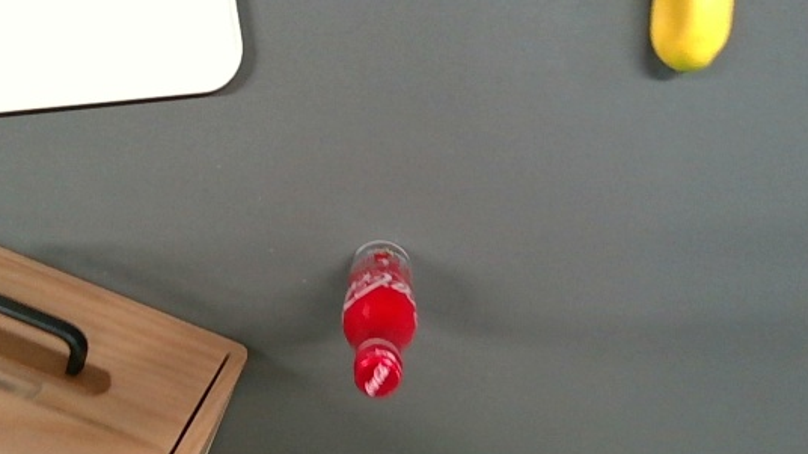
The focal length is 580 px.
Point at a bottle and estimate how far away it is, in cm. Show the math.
Pixel: (379, 315)
Edge pixels: (342, 319), (416, 319)
Size in the image = 416 − 342 = 74 px
Real size ≈ 5.0 cm
Distance from the camera = focal length × real size / size in the image = 580 × 5.0 / 74 = 39.2 cm
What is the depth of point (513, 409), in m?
0.555
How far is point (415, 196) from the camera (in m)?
0.483
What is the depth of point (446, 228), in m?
0.493
